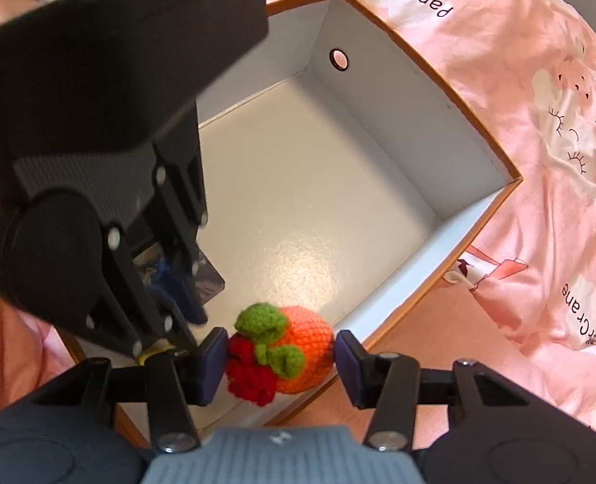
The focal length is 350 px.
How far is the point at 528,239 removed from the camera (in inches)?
14.06

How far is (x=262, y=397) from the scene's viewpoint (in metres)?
0.123

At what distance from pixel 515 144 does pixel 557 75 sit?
8.00 inches

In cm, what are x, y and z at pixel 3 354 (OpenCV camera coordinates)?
(-20.2, 7.7, 17.7)

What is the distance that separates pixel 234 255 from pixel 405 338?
15.1cm

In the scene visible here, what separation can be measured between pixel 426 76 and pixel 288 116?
0.143 meters

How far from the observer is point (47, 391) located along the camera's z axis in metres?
0.062

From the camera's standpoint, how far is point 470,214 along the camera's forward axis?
10.41 inches

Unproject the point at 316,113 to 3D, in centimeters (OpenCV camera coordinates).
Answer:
(1.9, -13.0, 34.9)

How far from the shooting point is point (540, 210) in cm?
37.6

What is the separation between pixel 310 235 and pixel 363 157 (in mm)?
100

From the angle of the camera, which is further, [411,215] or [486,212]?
[411,215]

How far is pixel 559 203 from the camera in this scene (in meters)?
0.394

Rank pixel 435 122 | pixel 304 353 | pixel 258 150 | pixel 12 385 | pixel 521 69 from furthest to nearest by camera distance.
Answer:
pixel 521 69 > pixel 258 150 > pixel 435 122 > pixel 12 385 > pixel 304 353

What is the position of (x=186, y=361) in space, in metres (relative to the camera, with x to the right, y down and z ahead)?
(-0.031, 0.034, 0.094)

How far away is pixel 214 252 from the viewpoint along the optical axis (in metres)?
0.292

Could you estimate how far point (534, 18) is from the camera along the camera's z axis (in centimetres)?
38.8

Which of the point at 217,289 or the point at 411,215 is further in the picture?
the point at 411,215

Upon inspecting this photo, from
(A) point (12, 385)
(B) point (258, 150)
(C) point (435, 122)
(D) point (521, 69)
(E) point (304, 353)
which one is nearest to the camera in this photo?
(E) point (304, 353)

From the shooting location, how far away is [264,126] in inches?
13.15

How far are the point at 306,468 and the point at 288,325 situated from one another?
3.13 inches

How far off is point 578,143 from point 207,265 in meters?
0.551

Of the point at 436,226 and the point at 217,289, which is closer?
the point at 217,289
